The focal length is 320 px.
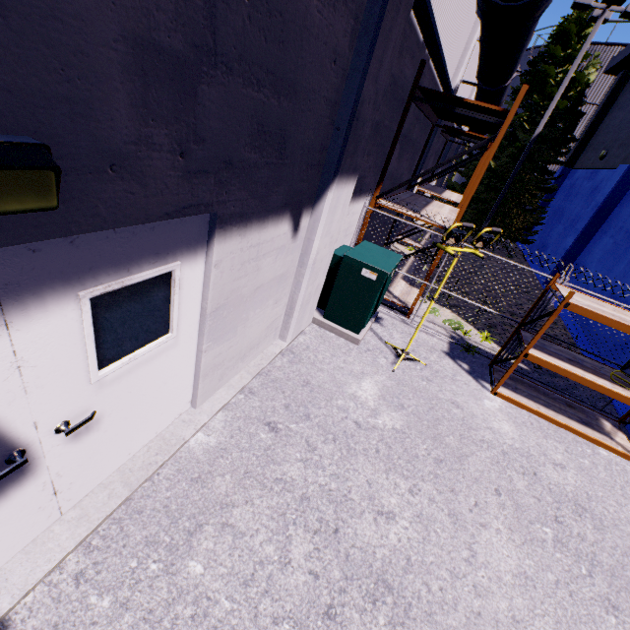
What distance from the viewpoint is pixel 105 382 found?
2.47 metres

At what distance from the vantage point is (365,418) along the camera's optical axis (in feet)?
15.2

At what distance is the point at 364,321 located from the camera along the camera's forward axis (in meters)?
5.99

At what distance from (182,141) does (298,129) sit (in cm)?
155

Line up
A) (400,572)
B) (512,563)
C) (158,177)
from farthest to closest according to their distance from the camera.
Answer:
(512,563) > (400,572) > (158,177)

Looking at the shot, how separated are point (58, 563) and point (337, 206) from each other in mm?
4759

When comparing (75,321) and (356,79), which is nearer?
(75,321)

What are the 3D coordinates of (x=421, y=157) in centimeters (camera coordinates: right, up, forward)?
(345, 510, 1017)

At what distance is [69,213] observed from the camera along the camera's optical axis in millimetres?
1618

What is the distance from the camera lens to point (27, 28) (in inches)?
47.2

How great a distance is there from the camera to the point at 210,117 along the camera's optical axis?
2.15m

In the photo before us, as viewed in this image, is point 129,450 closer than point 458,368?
Yes

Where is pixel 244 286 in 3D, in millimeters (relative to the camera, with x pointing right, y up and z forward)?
(-813, 324, 3639)

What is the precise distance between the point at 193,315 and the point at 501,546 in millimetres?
4259

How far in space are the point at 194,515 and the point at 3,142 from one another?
10.3ft

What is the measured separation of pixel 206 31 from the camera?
6.07ft

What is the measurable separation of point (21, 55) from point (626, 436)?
9.24m

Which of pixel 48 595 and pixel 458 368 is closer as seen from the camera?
pixel 48 595

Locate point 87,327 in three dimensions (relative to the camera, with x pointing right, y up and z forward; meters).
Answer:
(-1.51, -0.08, 2.08)

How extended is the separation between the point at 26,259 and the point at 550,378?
29.4 feet

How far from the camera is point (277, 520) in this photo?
318 centimetres

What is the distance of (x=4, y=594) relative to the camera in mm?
2244

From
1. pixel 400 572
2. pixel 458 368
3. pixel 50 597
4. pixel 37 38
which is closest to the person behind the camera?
pixel 37 38
